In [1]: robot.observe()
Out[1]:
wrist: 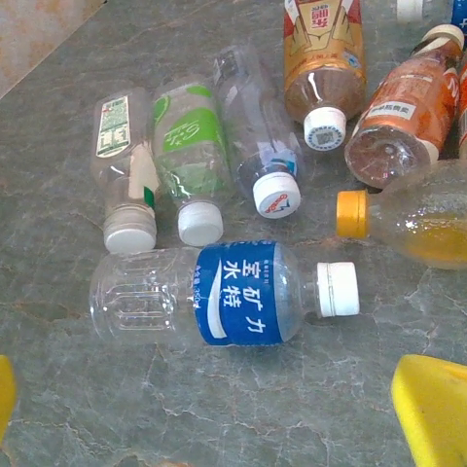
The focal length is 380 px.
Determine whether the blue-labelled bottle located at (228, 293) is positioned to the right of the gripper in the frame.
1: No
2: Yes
2: Yes
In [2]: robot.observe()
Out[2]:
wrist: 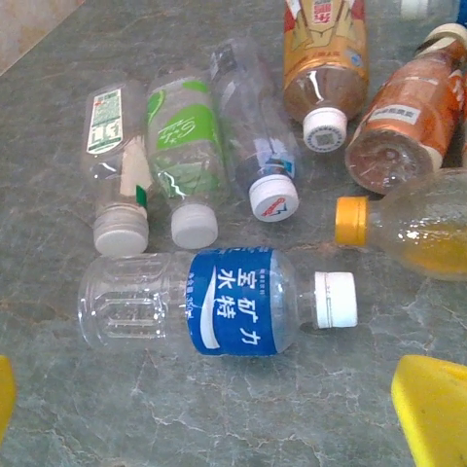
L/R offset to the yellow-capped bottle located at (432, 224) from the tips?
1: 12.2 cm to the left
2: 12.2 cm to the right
2: 12.2 cm to the right
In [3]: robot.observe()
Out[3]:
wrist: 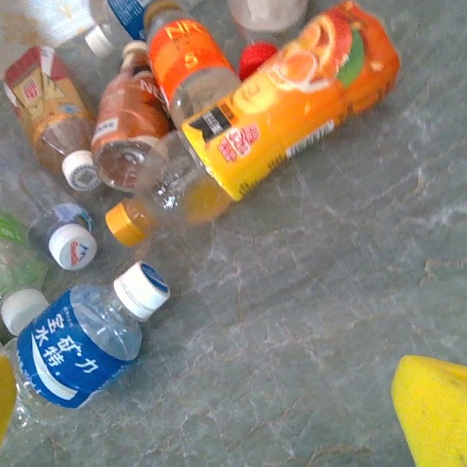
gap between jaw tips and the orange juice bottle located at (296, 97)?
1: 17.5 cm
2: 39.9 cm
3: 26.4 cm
1: 17.5 cm
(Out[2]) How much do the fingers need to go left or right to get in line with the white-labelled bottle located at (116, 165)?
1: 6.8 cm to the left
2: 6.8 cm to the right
1: 6.8 cm to the left
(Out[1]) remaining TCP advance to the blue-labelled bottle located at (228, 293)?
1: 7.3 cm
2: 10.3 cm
2: 10.3 cm
